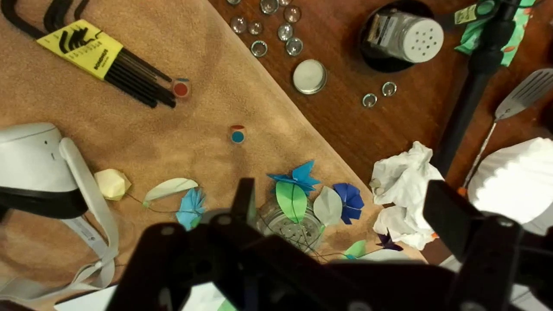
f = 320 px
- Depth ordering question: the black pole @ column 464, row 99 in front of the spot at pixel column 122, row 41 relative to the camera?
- No
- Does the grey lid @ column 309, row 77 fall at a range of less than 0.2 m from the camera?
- No
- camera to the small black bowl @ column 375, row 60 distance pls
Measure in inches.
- 15.1 in
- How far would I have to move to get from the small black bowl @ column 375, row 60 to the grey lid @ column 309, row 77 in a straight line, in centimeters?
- 8.3 cm
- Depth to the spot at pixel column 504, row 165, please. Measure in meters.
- 0.461 m
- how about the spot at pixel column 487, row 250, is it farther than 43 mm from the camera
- Yes
